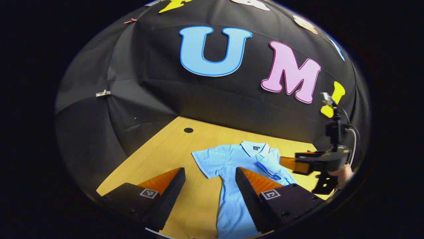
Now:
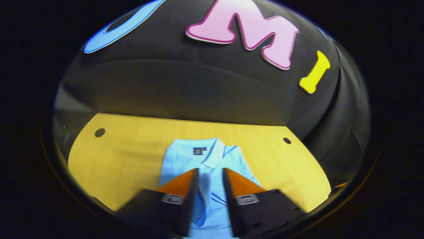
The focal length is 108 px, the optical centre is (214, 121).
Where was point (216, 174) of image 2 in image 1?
[265, 160]
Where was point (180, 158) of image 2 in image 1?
[247, 150]
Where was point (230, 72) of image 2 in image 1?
[277, 107]
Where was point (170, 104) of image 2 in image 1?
[242, 120]
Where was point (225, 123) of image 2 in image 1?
[270, 136]
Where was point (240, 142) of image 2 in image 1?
[279, 147]
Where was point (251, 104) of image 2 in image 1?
[287, 125]
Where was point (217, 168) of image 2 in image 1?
[265, 157]
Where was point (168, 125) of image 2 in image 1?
[237, 132]
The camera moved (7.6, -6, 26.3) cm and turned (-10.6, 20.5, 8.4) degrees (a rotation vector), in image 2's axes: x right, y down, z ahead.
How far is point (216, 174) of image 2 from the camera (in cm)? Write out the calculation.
Match in image 1: (265, 160)
Lens distortion: too large to triangulate
Estimated depth ≈ 22.9 cm
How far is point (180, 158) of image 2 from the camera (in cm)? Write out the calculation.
Match in image 1: (247, 150)
Lens distortion: too large to triangulate
Estimated depth ≈ 24.3 cm
